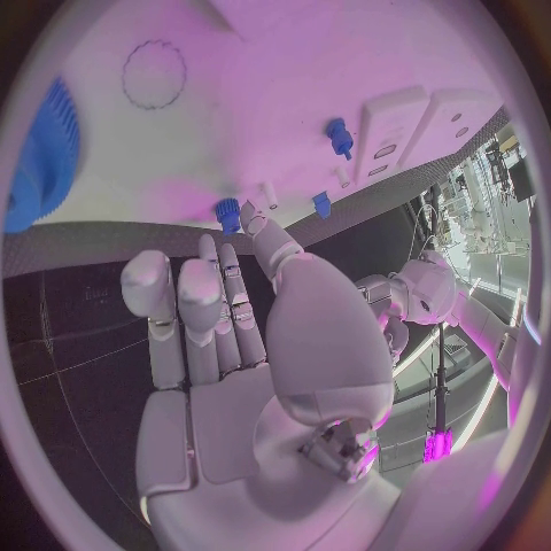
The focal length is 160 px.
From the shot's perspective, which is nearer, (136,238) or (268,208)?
(136,238)

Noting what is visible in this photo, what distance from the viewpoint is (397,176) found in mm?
187

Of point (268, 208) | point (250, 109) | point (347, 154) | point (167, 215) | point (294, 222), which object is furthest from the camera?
point (294, 222)

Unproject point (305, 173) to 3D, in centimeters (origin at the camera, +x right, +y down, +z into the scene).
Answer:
(3.4, -7.7, 13.3)

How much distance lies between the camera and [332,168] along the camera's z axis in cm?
13.4

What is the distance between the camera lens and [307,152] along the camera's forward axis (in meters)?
0.103

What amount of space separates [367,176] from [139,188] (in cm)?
21.9

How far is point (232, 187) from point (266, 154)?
3.7 cm

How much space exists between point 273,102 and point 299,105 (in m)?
0.015

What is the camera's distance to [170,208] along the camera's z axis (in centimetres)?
10.3

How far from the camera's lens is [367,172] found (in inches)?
5.49

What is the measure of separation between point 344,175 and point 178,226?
17.4 centimetres

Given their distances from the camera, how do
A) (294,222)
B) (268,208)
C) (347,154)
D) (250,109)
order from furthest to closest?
(294,222) > (268,208) > (347,154) > (250,109)

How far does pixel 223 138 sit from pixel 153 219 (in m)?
0.083

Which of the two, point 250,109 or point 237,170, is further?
point 237,170

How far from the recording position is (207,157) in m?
0.077

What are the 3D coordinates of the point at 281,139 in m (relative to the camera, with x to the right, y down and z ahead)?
(0.007, -0.069, 0.085)

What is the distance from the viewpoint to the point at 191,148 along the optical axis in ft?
0.216

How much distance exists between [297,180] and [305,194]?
0.136 ft

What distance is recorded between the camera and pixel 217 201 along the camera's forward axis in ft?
0.409

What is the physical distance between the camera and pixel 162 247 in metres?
0.163

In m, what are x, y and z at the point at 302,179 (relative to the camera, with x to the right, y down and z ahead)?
(0.032, -0.076, 0.141)
